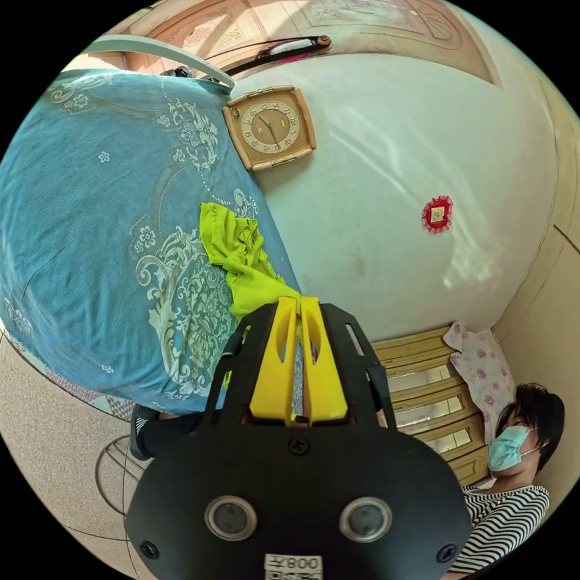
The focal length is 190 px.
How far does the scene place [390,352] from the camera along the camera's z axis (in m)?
1.947

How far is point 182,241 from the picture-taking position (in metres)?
0.394

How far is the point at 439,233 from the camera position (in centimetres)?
110.4

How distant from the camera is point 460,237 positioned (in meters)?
1.093

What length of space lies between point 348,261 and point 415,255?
56.0 cm

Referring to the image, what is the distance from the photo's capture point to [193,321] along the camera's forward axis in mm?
385

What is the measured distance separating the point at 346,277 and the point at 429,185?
0.930 meters

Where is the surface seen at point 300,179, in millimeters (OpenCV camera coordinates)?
(56, -639, 982)

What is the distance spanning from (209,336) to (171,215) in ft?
0.977

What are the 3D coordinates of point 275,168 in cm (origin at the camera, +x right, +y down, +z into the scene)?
(-8.7, -68.6, 94.1)

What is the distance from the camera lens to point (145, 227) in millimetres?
290

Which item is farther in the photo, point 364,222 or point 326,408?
point 364,222

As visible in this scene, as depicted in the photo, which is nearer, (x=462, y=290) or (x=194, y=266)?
(x=194, y=266)

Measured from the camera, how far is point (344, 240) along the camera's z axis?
1246 mm

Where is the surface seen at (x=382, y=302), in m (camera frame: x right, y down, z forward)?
(0.887, 0.105, 1.659)

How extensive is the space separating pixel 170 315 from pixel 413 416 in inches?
88.07

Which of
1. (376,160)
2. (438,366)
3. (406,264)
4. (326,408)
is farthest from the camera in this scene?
(438,366)

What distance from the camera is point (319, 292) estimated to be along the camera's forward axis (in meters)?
1.609

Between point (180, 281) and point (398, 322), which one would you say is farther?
point (398, 322)

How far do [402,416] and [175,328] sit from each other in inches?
85.35

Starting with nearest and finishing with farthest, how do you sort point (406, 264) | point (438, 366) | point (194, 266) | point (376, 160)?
point (194, 266), point (376, 160), point (406, 264), point (438, 366)

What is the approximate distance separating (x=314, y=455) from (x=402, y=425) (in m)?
2.198

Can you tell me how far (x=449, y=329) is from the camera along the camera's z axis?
6.035 ft
